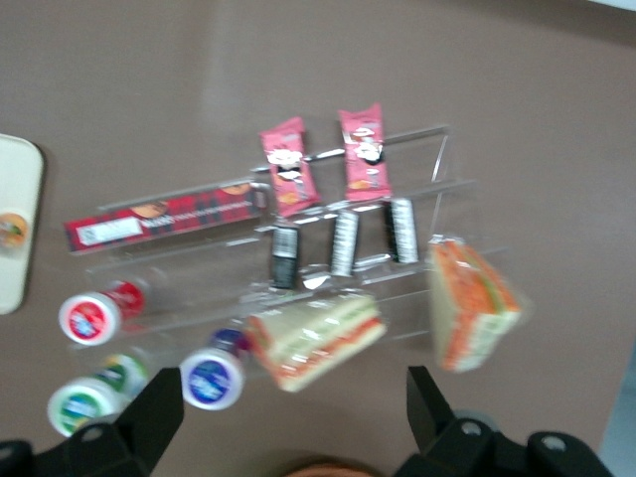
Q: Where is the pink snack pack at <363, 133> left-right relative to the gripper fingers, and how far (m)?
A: Right 0.061 metres.
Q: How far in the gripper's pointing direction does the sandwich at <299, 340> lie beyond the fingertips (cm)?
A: Approximately 18.5 centimetres.
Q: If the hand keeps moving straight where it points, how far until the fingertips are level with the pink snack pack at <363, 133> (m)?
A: Approximately 0.367 metres.
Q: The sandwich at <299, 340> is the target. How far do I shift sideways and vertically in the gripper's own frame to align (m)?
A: Left 0.012 metres / down 0.062 metres.
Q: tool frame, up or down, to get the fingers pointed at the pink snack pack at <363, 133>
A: Up.
